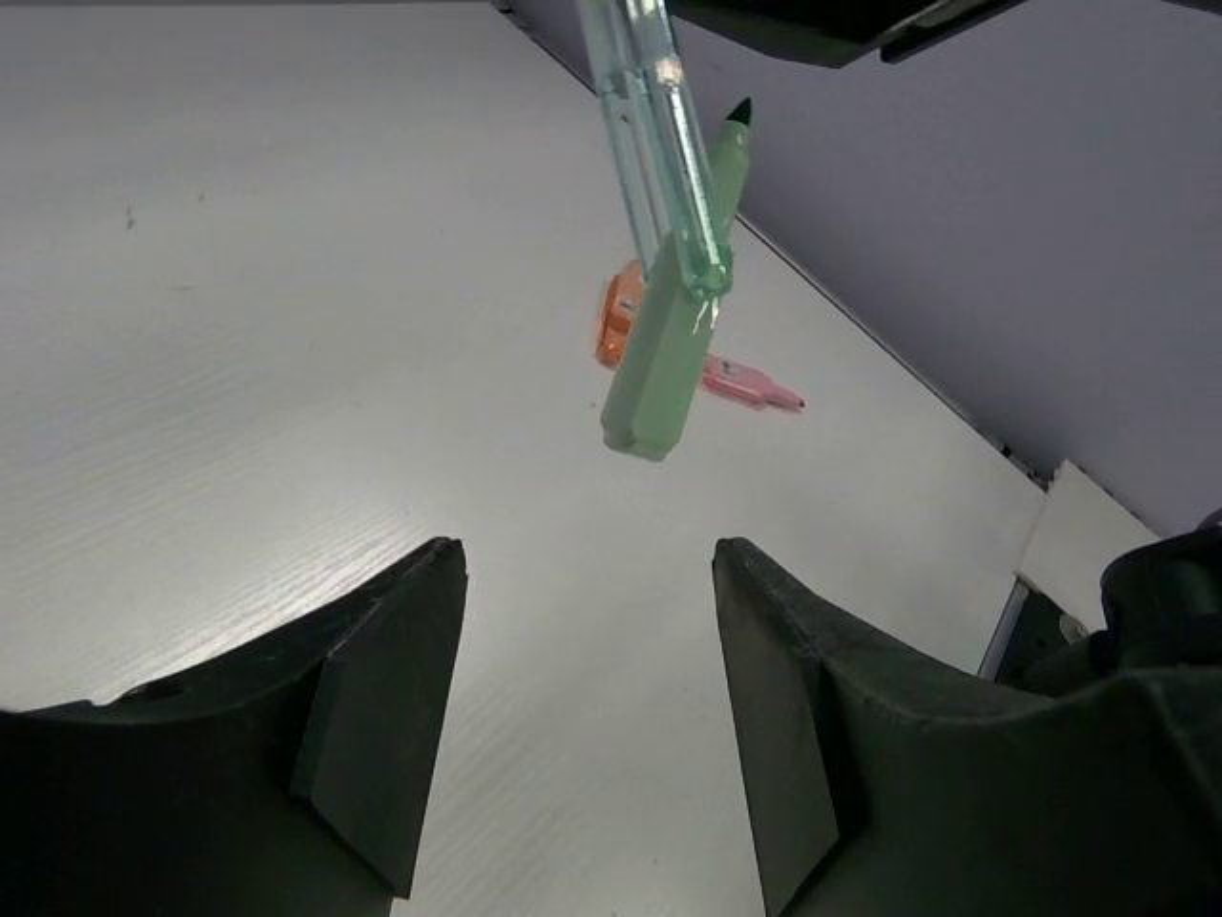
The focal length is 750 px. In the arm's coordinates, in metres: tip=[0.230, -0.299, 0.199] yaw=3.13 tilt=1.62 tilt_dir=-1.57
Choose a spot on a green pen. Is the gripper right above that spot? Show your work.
Green pen: pixel (655, 381)
Going straight down, the gripper lands at: (402, 821)
Offset right in the image ≈ 0.007 m
Offset up in the image ≈ 0.032 m
Image right, in the arm's axes = (cos(yaw), sin(yaw)) = (cos(3.13), sin(3.13)) = (-1.000, 0.012)
Image up, in the arm's axes = (-sin(yaw), cos(yaw)) = (-0.012, -1.000)
Move = offset right × image right + offset up × image up = 0.007 × (-1.000, 0.012) + 0.032 × (-0.012, -1.000) = (-0.007, -0.032) m
New position = tip + move = (0.230, -0.299) + (-0.007, -0.032) = (0.223, -0.331) m
Distance to move = √((-0.007)² + (-0.032)²) = 0.033 m
Lined up (within 0.02 m)? 0.033 ≥ 0.02, so no
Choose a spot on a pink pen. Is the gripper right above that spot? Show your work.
Pink pen: pixel (732, 381)
Going straight down, the gripper lands at: (402, 821)
Offset right in the image ≈ 0.165 m
Offset up in the image ≈ 0.296 m
Image right, in the arm's axes = (cos(yaw), sin(yaw)) = (cos(3.13), sin(3.13)) = (-1.000, 0.012)
Image up, in the arm's axes = (-sin(yaw), cos(yaw)) = (-0.012, -1.000)
Move = offset right × image right + offset up × image up = 0.165 × (-1.000, 0.012) + 0.296 × (-0.012, -1.000) = (-0.169, -0.294) m
New position = tip + move = (0.230, -0.299) + (-0.169, -0.294) = (0.061, -0.593) m
Distance to move = √((-0.169)² + (-0.294)²) = 0.339 m
Lined up (within 0.02 m)? 0.339 ≥ 0.02, so no
